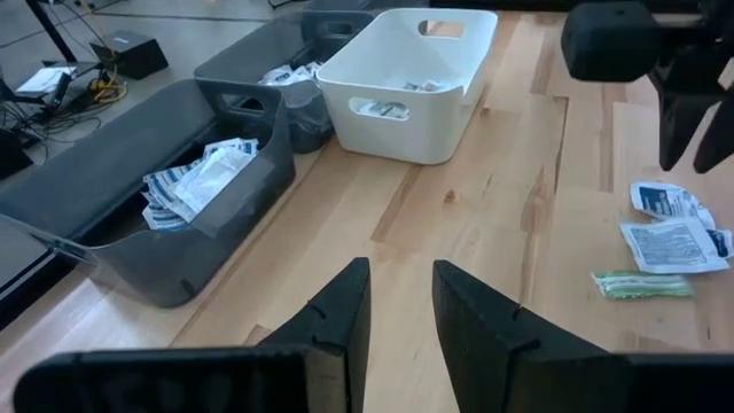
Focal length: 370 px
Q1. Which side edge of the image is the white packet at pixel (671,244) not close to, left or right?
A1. left

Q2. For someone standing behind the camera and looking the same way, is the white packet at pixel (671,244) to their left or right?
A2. right

